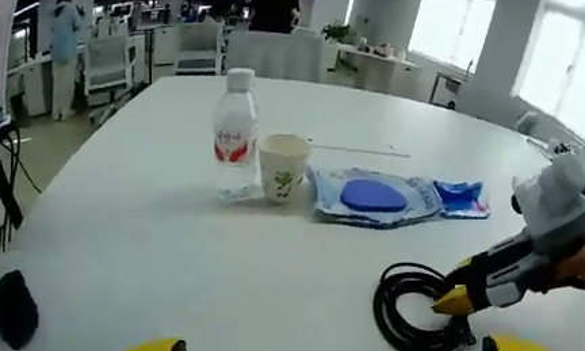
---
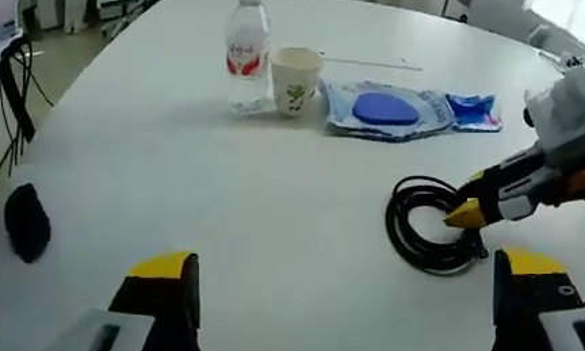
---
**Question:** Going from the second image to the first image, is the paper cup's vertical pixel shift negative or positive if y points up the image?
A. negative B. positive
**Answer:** A. negative

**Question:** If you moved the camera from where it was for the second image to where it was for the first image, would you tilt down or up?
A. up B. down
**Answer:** A. up

